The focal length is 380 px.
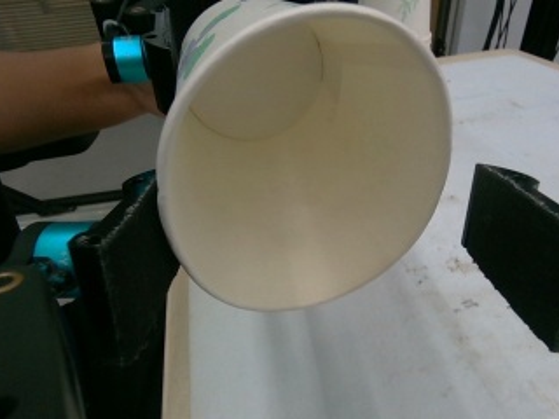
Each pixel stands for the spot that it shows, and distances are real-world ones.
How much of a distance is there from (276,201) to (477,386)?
0.455 ft

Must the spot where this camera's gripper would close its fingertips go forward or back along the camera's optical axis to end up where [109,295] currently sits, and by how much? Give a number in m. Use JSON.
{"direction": "back", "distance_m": 0.041}

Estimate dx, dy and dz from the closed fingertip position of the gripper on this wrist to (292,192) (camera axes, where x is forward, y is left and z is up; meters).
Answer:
(0.028, 0.008, 0.012)

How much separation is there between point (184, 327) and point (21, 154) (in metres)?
0.273

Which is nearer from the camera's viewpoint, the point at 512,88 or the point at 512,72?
the point at 512,88

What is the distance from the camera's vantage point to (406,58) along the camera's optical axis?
0.310 ft

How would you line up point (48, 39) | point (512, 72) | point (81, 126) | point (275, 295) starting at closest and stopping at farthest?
point (275, 295)
point (81, 126)
point (512, 72)
point (48, 39)

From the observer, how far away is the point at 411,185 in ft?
0.355

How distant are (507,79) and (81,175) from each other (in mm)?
1586

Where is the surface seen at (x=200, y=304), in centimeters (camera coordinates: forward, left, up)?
(24.0, 4.9, -6.0)

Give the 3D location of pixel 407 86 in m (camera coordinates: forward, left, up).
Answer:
(0.100, -0.034, 0.033)

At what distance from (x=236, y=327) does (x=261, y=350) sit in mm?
22

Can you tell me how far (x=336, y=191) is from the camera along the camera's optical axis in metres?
0.133

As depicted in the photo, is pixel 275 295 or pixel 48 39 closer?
pixel 275 295

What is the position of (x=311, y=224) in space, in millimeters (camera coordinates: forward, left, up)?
(128, -11, -5)

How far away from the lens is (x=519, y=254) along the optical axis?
0.084 metres

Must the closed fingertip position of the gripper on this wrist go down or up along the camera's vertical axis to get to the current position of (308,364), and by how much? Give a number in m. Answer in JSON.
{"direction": "down", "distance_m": 0.075}

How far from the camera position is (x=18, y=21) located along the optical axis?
1.435 m

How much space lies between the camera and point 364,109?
0.403 ft

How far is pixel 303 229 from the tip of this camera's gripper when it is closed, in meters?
0.016

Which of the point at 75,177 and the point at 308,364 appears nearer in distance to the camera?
the point at 308,364

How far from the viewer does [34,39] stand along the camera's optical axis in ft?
4.857

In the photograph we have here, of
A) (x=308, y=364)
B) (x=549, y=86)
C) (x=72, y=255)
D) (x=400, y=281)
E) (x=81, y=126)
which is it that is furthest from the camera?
(x=549, y=86)

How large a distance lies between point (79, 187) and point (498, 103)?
5.000 feet

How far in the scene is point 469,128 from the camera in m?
0.392

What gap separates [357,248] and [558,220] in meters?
0.055

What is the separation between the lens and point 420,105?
99 millimetres
